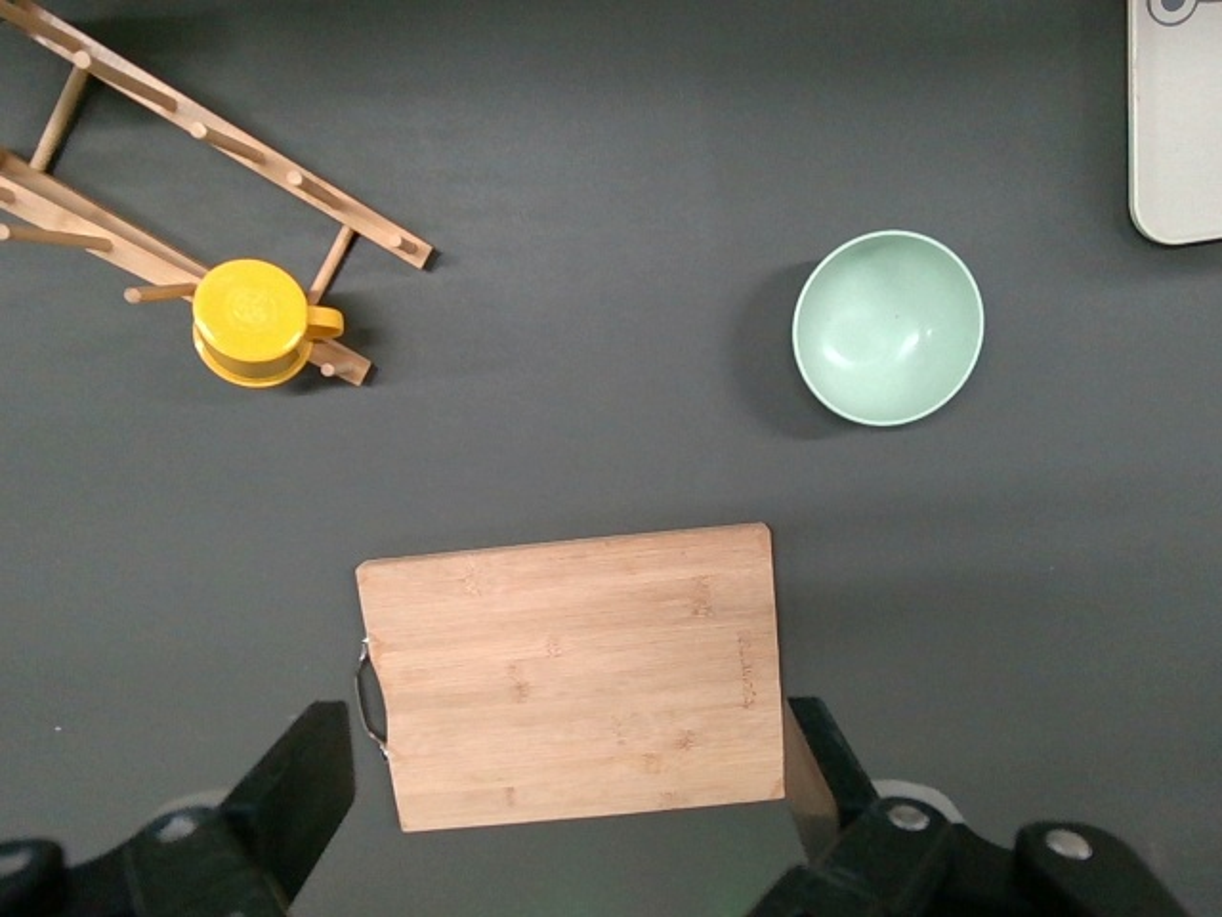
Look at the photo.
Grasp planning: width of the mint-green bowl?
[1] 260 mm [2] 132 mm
2
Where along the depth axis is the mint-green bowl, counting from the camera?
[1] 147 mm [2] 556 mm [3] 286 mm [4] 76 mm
2
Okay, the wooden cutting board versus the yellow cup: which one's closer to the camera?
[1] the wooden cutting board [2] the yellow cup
2
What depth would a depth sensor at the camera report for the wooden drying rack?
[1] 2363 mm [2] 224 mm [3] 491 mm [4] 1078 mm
3
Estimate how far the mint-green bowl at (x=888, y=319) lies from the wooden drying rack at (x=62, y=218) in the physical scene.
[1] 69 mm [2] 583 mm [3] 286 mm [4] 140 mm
2
